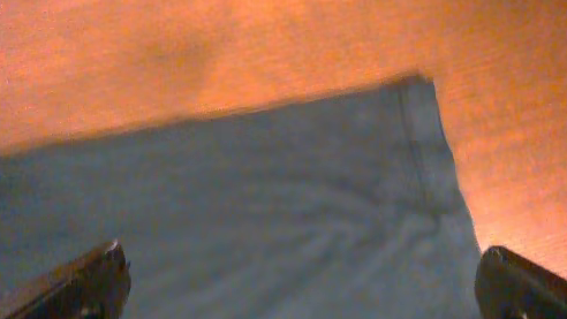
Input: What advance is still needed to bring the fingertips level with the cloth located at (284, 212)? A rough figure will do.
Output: 14 cm
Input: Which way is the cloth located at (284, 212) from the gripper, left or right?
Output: Left
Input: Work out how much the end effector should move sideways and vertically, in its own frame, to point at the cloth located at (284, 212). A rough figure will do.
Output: 1 cm left, 9 cm down
